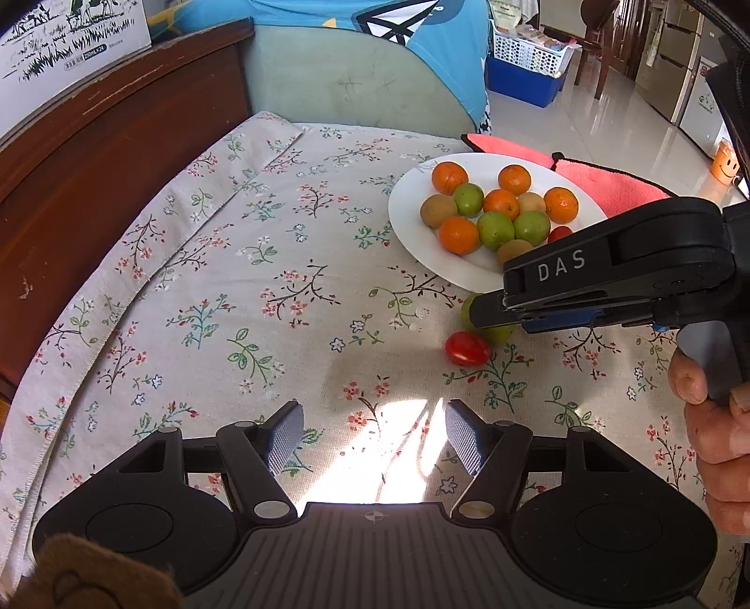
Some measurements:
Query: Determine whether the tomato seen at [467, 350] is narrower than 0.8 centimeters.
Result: no
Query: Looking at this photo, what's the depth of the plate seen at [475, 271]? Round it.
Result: 24 centimeters
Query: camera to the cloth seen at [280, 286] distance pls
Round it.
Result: 25 centimeters
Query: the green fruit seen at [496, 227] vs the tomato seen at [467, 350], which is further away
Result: the green fruit
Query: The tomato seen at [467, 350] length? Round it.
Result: 3 centimeters
